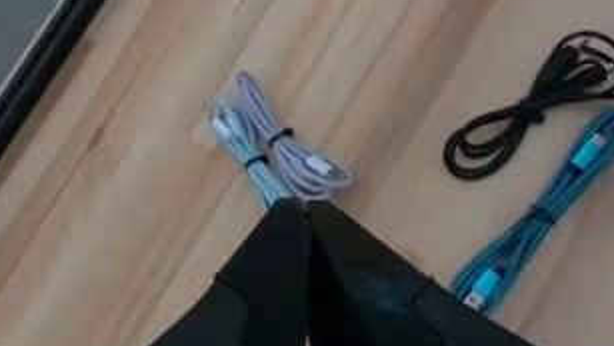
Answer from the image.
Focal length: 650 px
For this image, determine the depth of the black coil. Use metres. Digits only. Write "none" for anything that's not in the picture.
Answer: 0.427
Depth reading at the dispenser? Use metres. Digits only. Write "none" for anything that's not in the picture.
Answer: none
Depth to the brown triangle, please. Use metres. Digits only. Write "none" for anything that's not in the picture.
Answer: none
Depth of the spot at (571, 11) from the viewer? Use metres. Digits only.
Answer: 0.447
